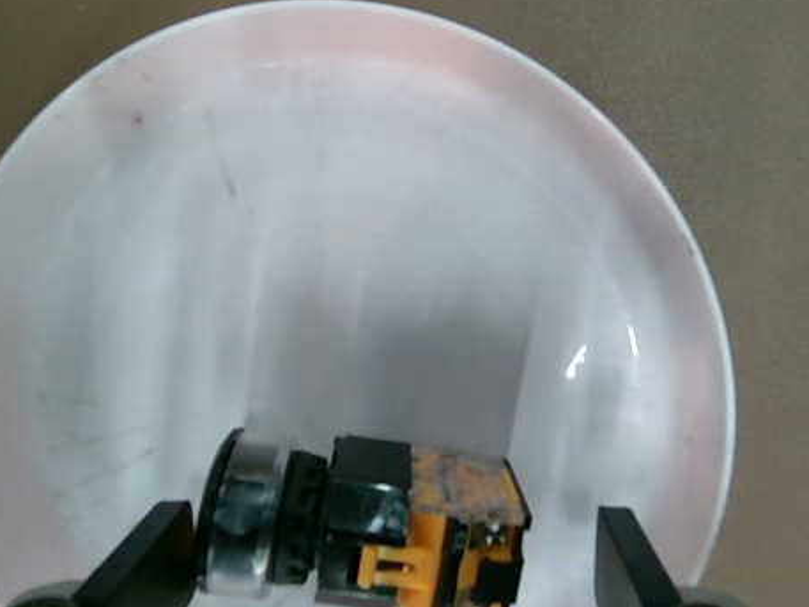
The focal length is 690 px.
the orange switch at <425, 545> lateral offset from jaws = right 0.6 cm
